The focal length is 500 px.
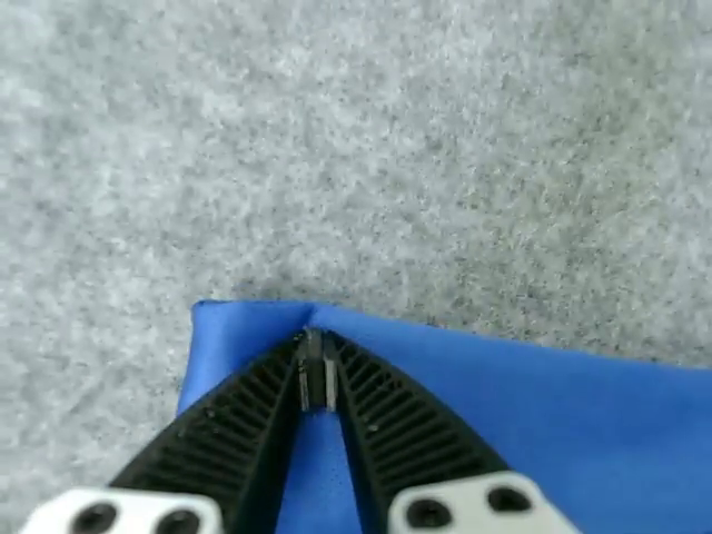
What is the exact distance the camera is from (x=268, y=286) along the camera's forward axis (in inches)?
4.76

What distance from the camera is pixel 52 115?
11.2 cm

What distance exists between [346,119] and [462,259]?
44 mm

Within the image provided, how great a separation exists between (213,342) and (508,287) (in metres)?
0.073

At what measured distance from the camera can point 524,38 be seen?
12.3 centimetres

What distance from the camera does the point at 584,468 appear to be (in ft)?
0.411

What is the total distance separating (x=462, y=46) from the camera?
0.121 metres

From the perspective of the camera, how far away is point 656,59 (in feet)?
0.415

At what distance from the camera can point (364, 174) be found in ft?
0.397

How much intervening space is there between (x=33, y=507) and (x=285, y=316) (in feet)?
0.245

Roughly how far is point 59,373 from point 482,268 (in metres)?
0.103

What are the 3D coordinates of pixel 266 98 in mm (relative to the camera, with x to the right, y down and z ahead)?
(-18, -37, 117)

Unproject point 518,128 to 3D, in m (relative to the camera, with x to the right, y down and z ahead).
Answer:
(0.043, -0.032, 0.124)

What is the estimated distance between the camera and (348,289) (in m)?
0.123

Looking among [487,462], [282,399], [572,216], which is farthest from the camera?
[572,216]

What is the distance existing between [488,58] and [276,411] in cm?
9.4

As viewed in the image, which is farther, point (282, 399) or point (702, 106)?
point (702, 106)

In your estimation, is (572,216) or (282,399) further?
(572,216)

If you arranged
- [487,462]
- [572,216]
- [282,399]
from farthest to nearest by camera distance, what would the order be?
[572,216] → [282,399] → [487,462]

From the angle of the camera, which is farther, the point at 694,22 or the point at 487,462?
the point at 694,22

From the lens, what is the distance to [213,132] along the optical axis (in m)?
0.116

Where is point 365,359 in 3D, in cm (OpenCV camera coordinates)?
(0.5, 2.2, 11.2)
